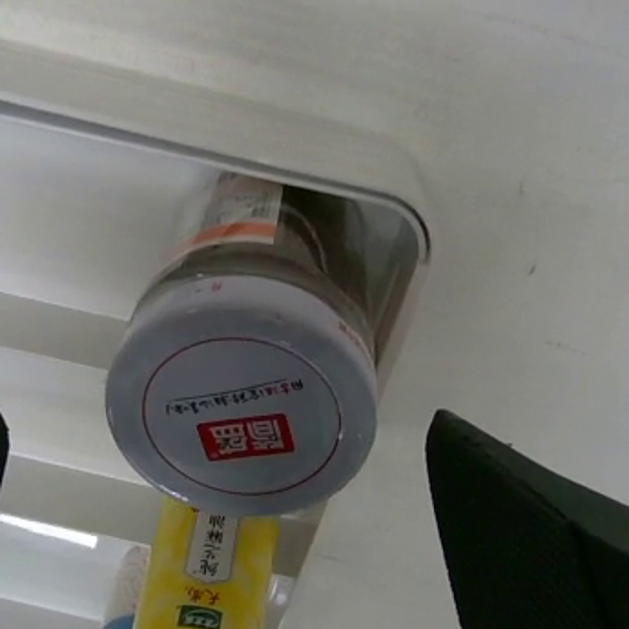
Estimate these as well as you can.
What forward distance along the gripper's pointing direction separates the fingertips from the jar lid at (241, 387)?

0.008 metres

